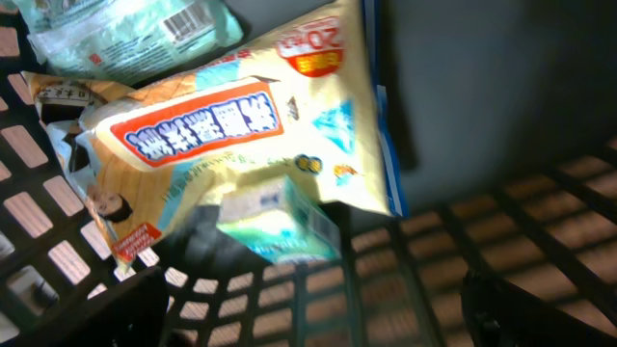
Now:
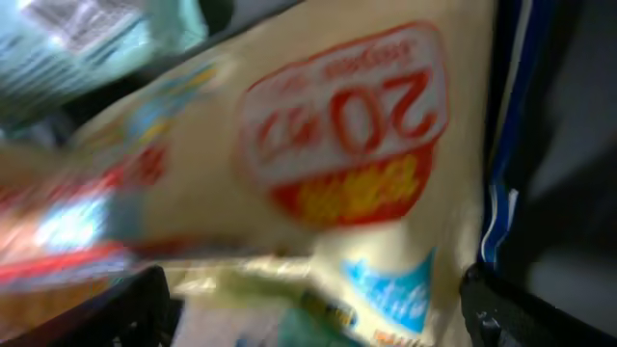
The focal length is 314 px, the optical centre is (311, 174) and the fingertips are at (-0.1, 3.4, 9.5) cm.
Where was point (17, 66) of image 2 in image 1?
[139, 52]
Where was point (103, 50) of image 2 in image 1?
[187, 44]
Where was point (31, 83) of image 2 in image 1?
[142, 60]
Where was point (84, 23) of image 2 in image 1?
[184, 30]
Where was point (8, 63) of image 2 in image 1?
[135, 50]
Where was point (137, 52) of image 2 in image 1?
[205, 45]
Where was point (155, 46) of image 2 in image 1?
[215, 43]
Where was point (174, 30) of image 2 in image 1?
[224, 36]
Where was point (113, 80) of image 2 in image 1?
[186, 61]
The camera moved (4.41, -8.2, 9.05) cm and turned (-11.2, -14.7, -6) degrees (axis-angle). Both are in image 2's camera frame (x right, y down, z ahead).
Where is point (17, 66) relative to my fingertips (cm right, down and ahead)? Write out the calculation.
In image 1: (139, 52)
Lens distortion: small
Corrected for the turn = (139, 52) rotated by (11.2, 14.7, 6) degrees = (237, -23)
Shift in x = 237 - 17 = 220 px
Pixels from centre = 237 - 311 = -74 px
Depth = (focal length × move right - pixels from centre × move ahead) / shift = (314 × 4.41 - (-74) × 9.05) / 220 = (1384.74 - (-669.7)) / 220 = 2054.44 / 220 = 9.3 cm
Right of the camera = (x - centre x) × depth / focal length = (17 - 311) × 9.3 / 314 = -8.7 cm
Down from the camera = (y - centre y) × depth / focal length = (66 - 174) × 9.3 / 314 = -3.2 cm
From the fingertips = (right, down, depth) - fingertips = (-8.7, -3.2, 9.3) - (-0.1, 3.4, 9.5) = (-8.6, -6.6, -0.2) cm
Would the fingertips close on that exact spot? no
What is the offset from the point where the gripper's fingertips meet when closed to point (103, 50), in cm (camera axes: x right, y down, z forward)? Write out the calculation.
In image 1: (187, 44)
Lens distortion: small
Corrected for the turn = (187, 44) rotated by (11.2, 14.7, 6) degrees = (283, -33)
Shift in x = 283 - 103 = 180 px
Pixels from centre = 283 - 311 = -28 px
Depth = (focal length × move right - pixels from centre × move ahead) / shift = (314 × 4.41 - (-28) × 9.05) / 180 = (1384.74 - (-253.4)) / 180 = 1638.14 / 180 = 9.1 cm
Right of the camera = (x - centre x) × depth / focal length = (103 - 311) × 9.1 / 314 = -6.0 cm
Down from the camera = (y - centre y) × depth / focal length = (50 - 174) × 9.1 / 314 = -3.6 cm
From the fingertips = (right, down, depth) - fingertips = (-6.0, -3.6, 9.1) - (-0.1, 3.4, 9.5) = (-5.9, -7.0, -0.4) cm
Would the fingertips close on that exact spot? no
